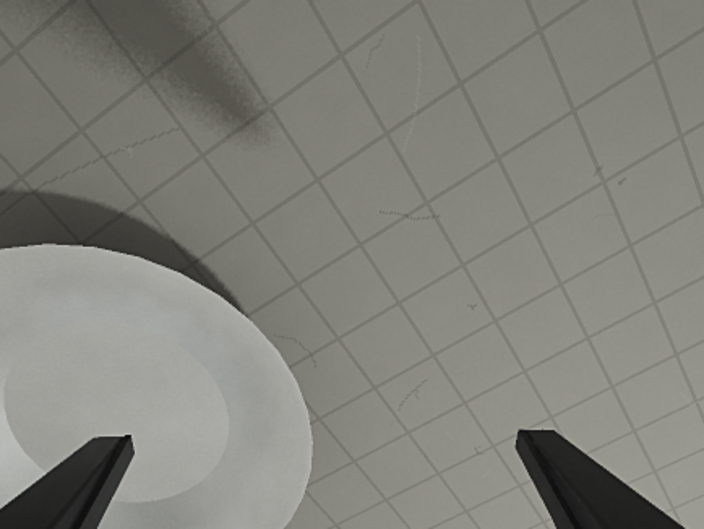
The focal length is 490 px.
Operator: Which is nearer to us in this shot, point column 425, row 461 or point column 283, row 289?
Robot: Point column 283, row 289.
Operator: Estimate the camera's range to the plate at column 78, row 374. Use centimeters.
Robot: 18 cm.
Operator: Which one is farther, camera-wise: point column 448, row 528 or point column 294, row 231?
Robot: Point column 448, row 528.
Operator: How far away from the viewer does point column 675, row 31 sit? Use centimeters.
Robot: 16 cm.
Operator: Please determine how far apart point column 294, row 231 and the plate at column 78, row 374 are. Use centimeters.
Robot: 10 cm.
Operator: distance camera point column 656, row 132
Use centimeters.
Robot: 17 cm.
